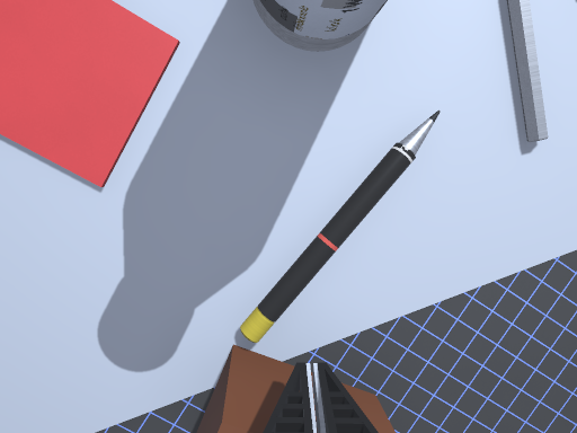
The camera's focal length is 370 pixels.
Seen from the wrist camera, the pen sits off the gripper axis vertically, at 4.3 cm up.
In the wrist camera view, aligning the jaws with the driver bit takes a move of 9.5 cm right and 11.1 cm up.
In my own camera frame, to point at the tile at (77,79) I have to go up.
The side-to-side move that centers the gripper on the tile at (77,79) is 9.3 cm left.
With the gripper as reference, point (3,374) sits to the left.
